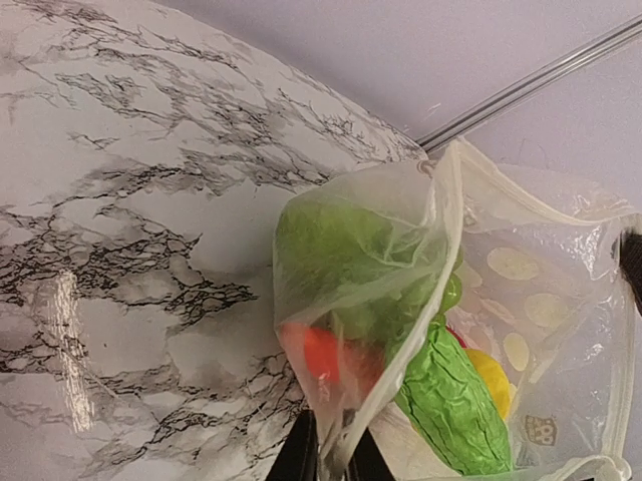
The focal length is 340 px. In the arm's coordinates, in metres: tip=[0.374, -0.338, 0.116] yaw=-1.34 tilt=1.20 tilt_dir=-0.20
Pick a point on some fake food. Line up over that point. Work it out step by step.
Fake food: pixel (450, 400)
Where the gripper would land: (184, 423)
Gap right in the image: about 0.070 m
Gap up in the image: about 0.009 m
Image right, in the arm's axes = (cos(yaw), sin(yaw)) = (cos(-1.34), sin(-1.34)) = (0.229, -0.973)
Image up, in the arm's axes = (-sin(yaw), cos(yaw)) = (0.973, 0.229)
Move = gap right * image right + gap up * image up = 0.070 * (0.229, -0.973) + 0.009 * (0.973, 0.229) = (0.025, -0.066) m
Target = tip + move = (0.374, -0.338) + (0.025, -0.066) = (0.399, -0.404) m
Length of the move = sqrt(0.025^2 + (-0.066)^2) = 0.071 m
Lined up to begin with (within 0.02 m)? 0.071 >= 0.02, so no
